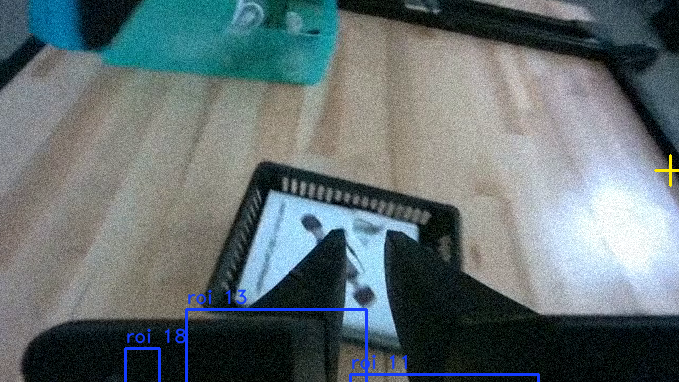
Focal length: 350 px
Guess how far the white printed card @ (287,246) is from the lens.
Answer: 24.0 centimeters
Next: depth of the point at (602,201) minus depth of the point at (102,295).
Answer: 13.2 centimeters
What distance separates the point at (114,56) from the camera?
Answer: 33.7 centimeters
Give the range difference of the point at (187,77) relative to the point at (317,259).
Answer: 28.4 centimeters
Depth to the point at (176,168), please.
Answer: 30.1 centimeters
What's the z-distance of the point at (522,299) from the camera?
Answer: 28.6 centimeters
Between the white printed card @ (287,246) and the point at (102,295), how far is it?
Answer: 13.0 centimeters
